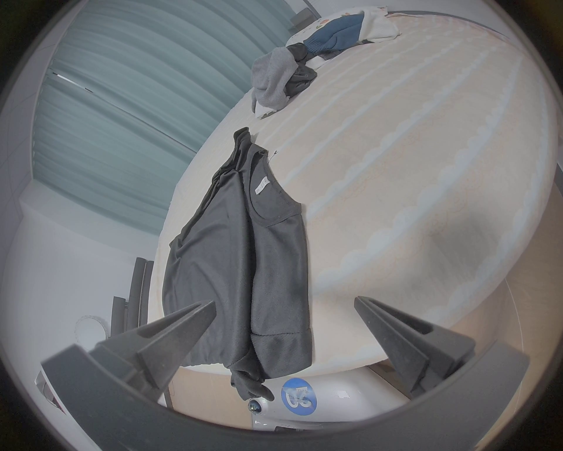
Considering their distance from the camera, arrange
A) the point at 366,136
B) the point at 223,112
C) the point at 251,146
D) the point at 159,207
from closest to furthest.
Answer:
the point at 366,136, the point at 251,146, the point at 223,112, the point at 159,207

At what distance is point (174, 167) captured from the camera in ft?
4.721

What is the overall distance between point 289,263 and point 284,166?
0.509ft

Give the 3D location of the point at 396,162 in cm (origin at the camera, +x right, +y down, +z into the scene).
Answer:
(11.4, -6.3, 12.1)

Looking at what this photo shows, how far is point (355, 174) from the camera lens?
148mm

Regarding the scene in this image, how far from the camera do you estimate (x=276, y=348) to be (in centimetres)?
12.7

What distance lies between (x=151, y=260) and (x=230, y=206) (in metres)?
2.545

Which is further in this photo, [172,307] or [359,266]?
[172,307]

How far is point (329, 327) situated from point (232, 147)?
0.528 metres

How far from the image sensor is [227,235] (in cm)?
26.7

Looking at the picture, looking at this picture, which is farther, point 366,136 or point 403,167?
point 366,136

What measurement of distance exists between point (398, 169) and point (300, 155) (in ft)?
0.461

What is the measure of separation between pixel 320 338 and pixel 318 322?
15 millimetres

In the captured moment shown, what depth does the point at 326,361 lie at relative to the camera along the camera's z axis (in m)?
0.104

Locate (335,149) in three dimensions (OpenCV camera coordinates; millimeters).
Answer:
(70, -98, 178)

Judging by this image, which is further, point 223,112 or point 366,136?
point 223,112

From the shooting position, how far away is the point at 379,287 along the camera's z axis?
0.101m

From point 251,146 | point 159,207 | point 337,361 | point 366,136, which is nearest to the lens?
point 337,361

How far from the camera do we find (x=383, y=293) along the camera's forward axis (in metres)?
0.097

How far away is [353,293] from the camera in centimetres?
11.2

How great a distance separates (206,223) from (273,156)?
0.758 feet

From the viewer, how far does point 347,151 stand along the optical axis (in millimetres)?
164

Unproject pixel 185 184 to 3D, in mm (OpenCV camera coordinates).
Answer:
(-629, -269, 877)
